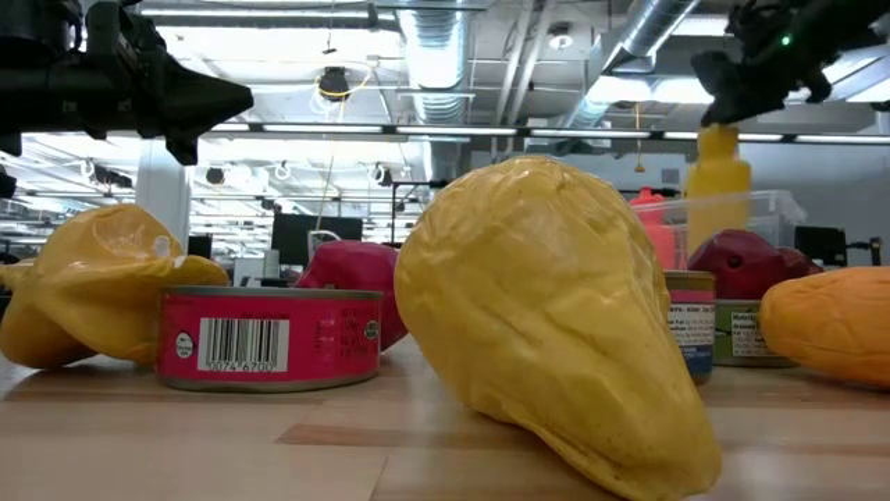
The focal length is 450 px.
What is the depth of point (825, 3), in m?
0.433
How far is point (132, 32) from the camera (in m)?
0.374
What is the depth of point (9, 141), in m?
0.396
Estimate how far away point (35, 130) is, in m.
0.401
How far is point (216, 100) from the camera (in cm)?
41.8
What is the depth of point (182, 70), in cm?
40.9
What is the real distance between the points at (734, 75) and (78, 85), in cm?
62.8
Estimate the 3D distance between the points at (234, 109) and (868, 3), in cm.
59.6
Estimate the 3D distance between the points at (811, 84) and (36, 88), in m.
0.780
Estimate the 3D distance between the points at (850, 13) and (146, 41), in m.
0.660
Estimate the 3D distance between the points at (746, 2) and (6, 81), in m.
0.710
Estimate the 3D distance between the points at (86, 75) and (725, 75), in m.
0.608
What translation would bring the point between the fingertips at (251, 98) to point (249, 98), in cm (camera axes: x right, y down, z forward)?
0.2, 0.3, -0.9
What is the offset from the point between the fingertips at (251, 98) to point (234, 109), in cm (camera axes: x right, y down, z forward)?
-1.6, 1.1, -0.1
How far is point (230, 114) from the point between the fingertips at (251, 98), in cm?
2.6
